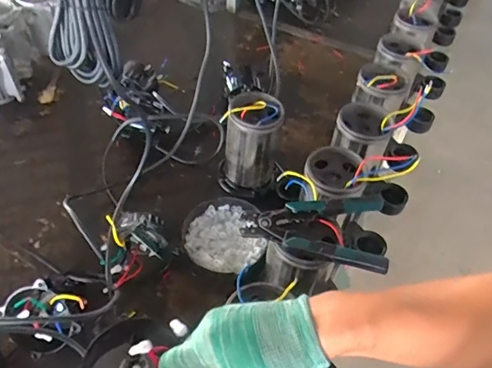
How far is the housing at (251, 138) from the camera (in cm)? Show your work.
Edges: (260, 91), (239, 196)
Physical size across the line of sight ≈ 19.0 cm
Apparent size = √((260 − 239)² + (196 − 91)²) = 107 px
Focal length ≈ 420 px
Distance = focal length × physical size / apparent size = 420 × 19.0 / 107 = 74.6 cm
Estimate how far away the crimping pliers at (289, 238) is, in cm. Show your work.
Edges: (240, 218), (380, 208)
Physical size across the line of sight ≈ 17.8 cm
Apparent size = √((380 − 240)² + (218 − 208)²) = 140 px
Distance = focal length × physical size / apparent size = 420 × 17.8 / 140 = 53.4 cm
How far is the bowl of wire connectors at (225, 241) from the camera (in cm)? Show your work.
Edges: (182, 239), (266, 240)
Physical size across the line of sight ≈ 14.4 cm
Apparent size = √((266 − 182)² + (240 − 239)²) = 84 px
Distance = focal length × physical size / apparent size = 420 × 14.4 / 84 = 72.0 cm
